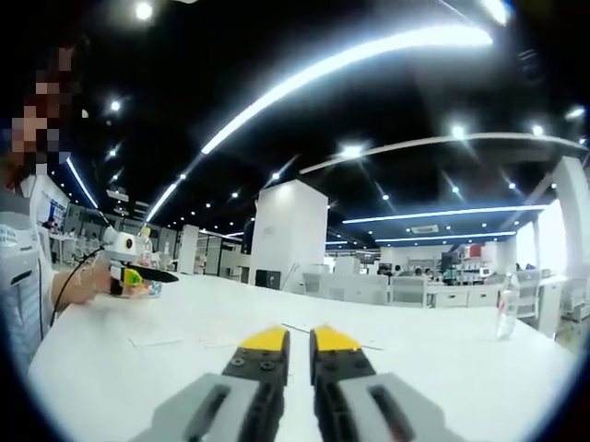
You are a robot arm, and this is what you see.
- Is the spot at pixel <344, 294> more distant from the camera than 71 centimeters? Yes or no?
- yes
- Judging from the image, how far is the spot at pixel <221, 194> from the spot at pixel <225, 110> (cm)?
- approx. 257.5 centimeters
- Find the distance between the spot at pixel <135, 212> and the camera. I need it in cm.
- approx. 463.5 centimeters
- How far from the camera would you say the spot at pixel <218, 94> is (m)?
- approx. 1.776 meters
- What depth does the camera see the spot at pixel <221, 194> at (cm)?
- approx. 437.7 centimeters
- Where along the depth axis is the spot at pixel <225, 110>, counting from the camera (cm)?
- approx. 204.7 centimeters
